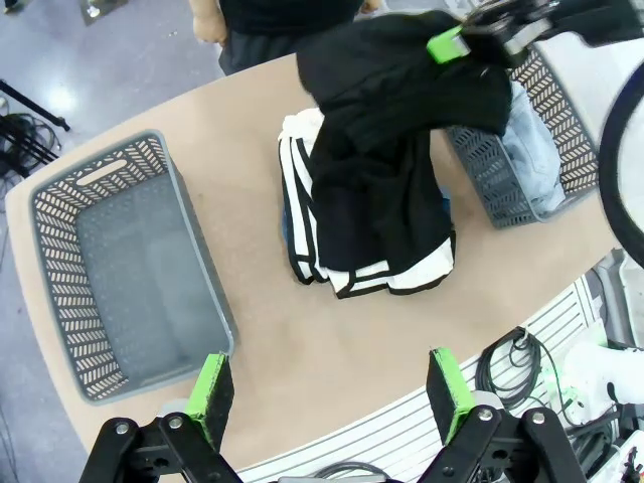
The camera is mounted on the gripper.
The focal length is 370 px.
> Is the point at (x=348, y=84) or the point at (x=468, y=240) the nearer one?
Going with the point at (x=348, y=84).
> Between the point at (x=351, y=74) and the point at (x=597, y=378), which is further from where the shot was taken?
The point at (x=597, y=378), it's more distant.
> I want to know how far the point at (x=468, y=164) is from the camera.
Looks like 0.564 m.
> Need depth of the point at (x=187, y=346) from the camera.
The point at (x=187, y=346) sits about 0.495 m away.
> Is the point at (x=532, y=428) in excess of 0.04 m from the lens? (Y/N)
Y.
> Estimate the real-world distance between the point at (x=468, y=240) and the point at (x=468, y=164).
About 0.128 m, straight-line.
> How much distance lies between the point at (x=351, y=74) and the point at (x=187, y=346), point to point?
About 0.425 m, straight-line.
